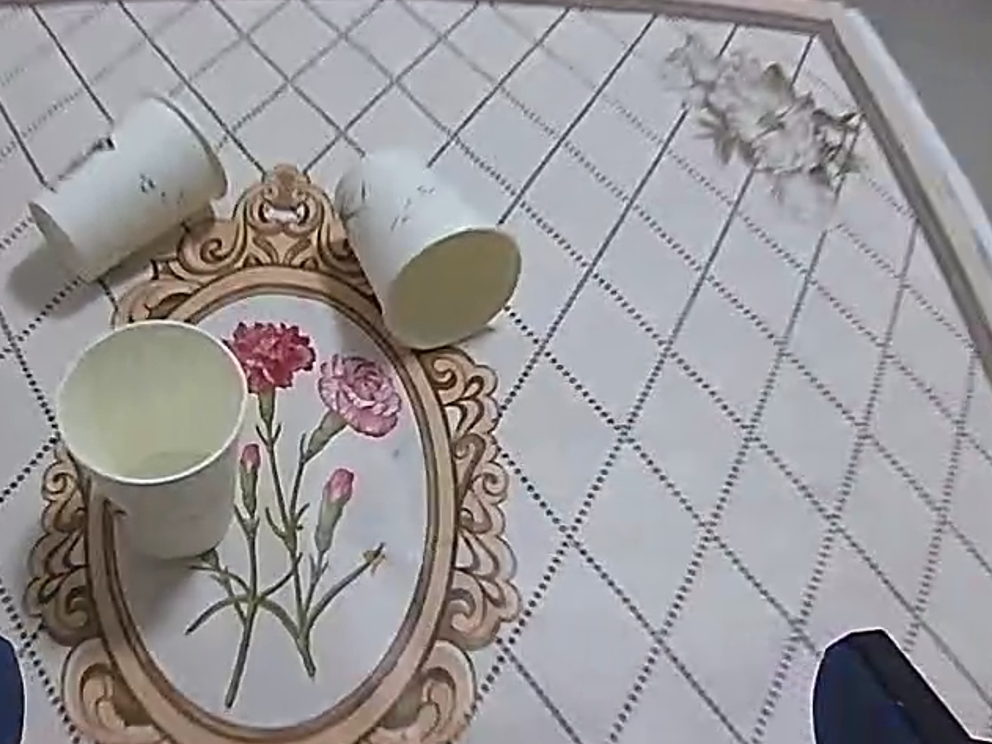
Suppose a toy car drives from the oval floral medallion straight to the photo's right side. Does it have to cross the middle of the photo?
yes
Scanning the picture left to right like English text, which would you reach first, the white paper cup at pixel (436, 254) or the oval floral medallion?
the oval floral medallion
